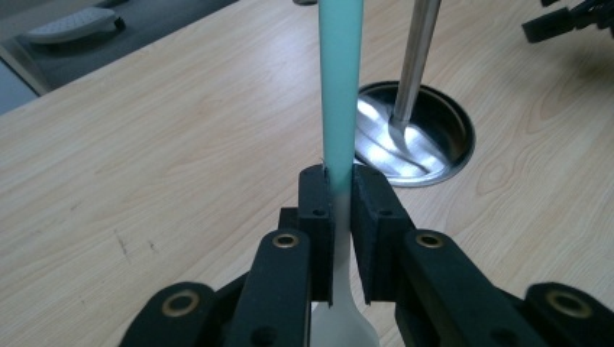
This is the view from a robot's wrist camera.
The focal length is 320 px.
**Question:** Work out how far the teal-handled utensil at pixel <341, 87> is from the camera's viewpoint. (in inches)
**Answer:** About 3.3in.

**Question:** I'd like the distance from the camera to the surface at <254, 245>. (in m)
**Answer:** About 0.268m.

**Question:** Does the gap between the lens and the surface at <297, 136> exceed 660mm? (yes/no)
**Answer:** No.

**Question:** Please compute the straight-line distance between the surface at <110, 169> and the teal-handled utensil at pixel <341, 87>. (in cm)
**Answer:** About 32.8cm.

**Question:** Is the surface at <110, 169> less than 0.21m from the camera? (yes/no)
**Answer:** No.

